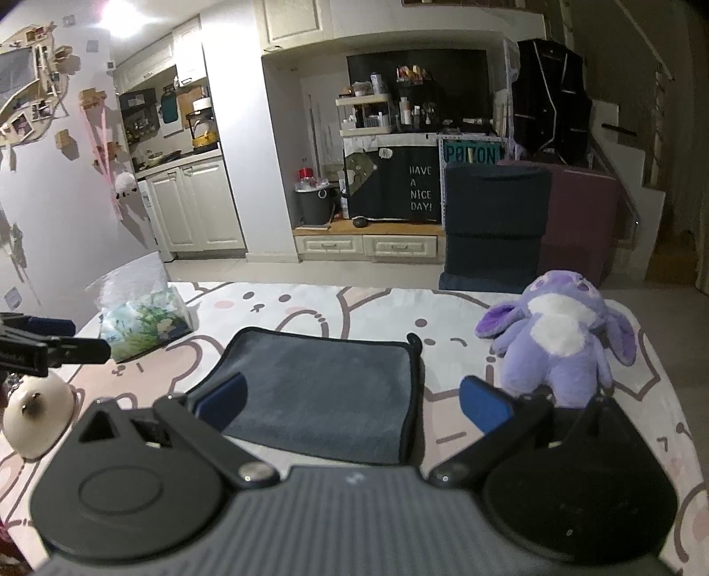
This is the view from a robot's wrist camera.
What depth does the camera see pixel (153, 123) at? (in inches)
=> roughly 95.2 in
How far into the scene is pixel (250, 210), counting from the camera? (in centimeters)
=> roughly 222.7 cm
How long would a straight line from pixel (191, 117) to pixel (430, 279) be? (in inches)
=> roughly 82.7 in
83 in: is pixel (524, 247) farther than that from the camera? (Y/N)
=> N
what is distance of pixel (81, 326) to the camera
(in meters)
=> roughly 0.834 m
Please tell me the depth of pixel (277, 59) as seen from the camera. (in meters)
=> roughly 1.682 m
